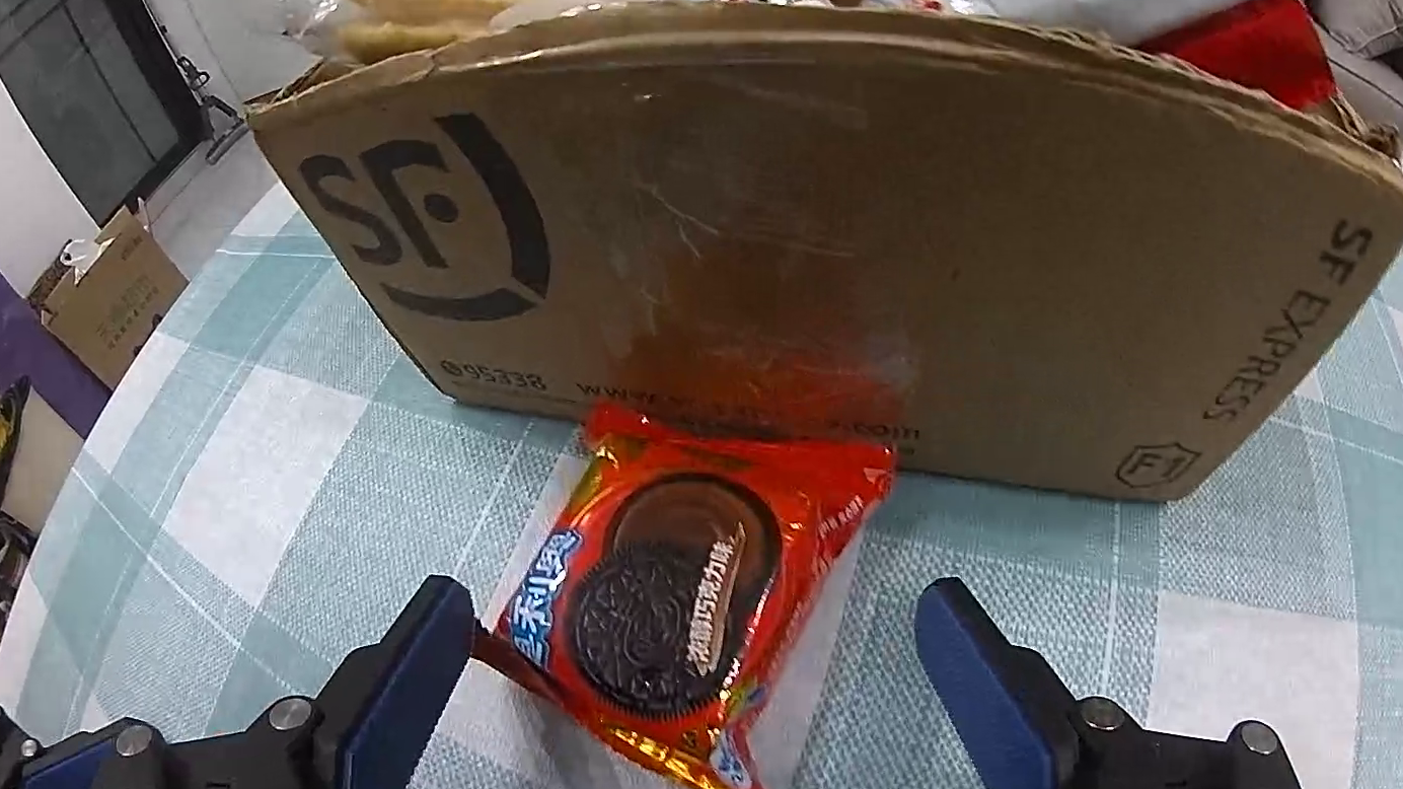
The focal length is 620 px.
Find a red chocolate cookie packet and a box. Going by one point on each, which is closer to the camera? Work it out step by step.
Red chocolate cookie packet: pixel (661, 606), depth ~ 11.4 cm
Box: pixel (999, 249), depth ~ 8.3 cm
Depths: 8.3 < 11.4
Closer: box
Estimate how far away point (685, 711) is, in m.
0.104
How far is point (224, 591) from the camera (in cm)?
16.4
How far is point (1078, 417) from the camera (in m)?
0.111
